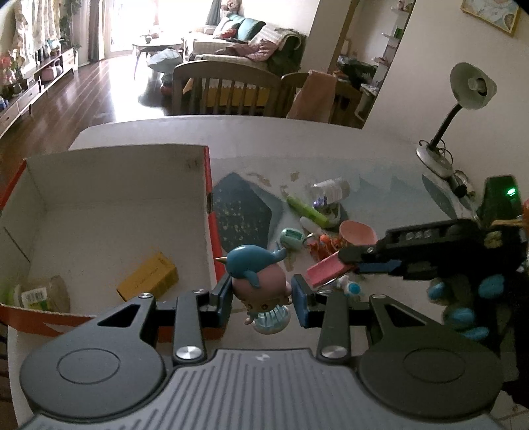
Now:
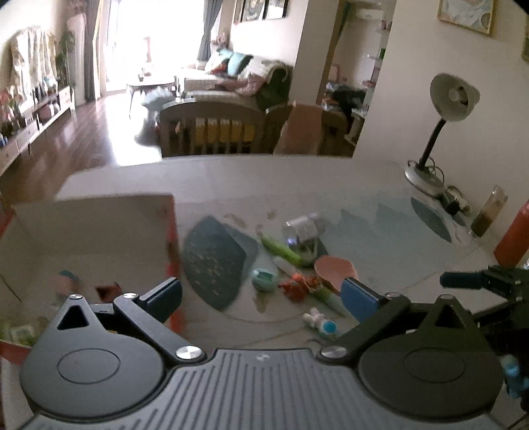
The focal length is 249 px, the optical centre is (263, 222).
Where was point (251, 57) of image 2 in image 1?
[264, 24]
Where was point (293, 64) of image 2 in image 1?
[307, 33]
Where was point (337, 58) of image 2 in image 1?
[348, 32]
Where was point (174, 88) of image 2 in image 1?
[181, 51]
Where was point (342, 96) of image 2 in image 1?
[351, 69]
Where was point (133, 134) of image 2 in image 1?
[137, 95]
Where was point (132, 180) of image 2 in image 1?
[149, 134]
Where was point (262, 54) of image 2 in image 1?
[275, 22]
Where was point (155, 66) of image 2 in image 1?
[162, 29]
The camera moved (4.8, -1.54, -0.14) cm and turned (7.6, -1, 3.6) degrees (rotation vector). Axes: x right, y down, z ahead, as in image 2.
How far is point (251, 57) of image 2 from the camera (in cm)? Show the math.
Match in image 1: (264, 24)
Lens distortion: too large to triangulate
Depth by eye ≈ 236.8 cm
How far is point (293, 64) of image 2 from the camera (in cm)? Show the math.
Match in image 1: (307, 33)
Lens distortion: too large to triangulate
Depth by eye ≈ 181.1 cm
